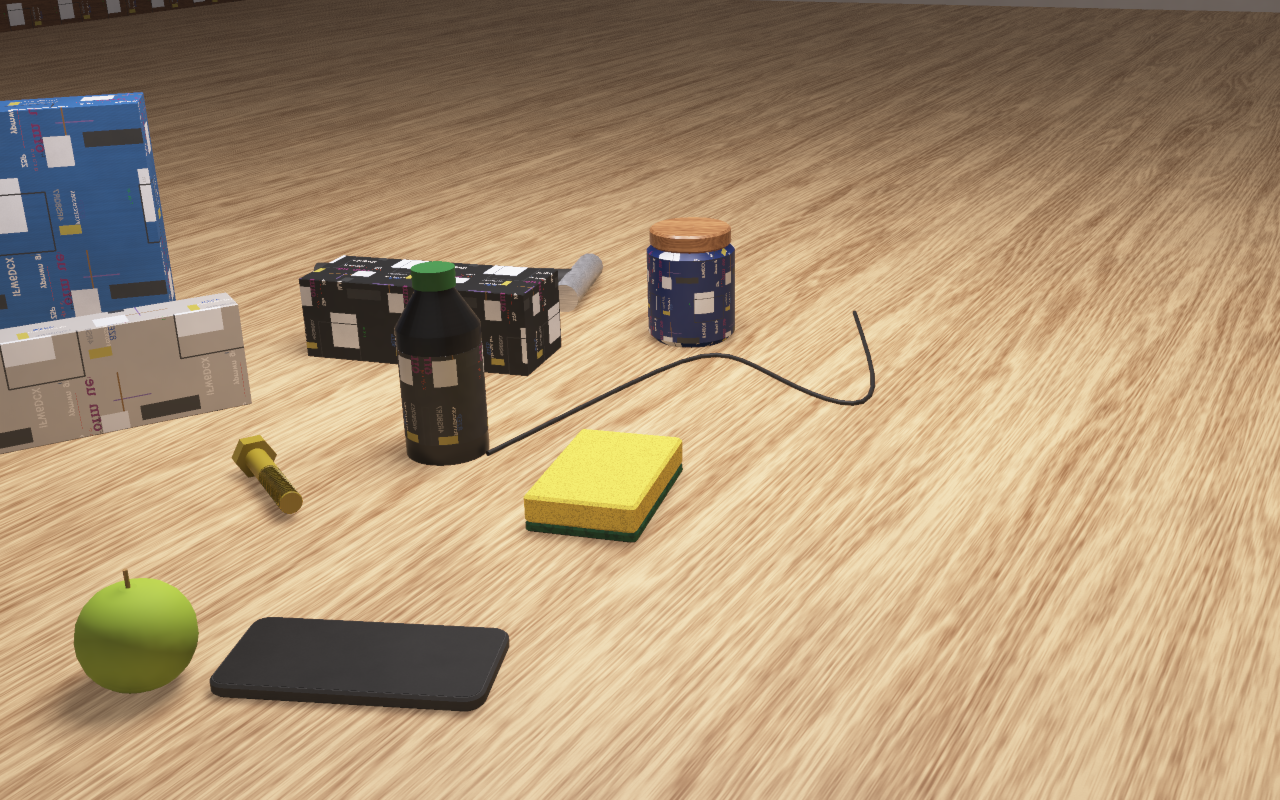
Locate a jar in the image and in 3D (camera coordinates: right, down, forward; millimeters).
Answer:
(691, 282), at (43, -98, 1155)

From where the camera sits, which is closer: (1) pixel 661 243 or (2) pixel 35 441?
(2) pixel 35 441

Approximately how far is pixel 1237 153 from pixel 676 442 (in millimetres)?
1267

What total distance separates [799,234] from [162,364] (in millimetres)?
740

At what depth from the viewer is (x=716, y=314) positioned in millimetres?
1171

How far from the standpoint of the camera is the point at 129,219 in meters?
1.194

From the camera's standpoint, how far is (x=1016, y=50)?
2875 mm

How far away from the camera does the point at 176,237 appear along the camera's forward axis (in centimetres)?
159.4

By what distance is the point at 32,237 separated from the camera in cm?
118.0

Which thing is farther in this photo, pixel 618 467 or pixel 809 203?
pixel 809 203

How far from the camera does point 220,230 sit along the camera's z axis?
1.619 m

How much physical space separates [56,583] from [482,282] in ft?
1.429

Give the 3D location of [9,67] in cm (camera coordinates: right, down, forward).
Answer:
(-141.1, -74.4, 308.7)

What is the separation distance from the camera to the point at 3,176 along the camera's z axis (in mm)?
1158

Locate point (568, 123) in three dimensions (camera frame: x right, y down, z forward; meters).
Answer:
(-0.115, -0.445, 2.219)

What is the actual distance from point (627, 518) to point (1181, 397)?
47.0 centimetres

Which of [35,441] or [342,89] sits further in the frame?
[342,89]

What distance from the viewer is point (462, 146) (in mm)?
2063
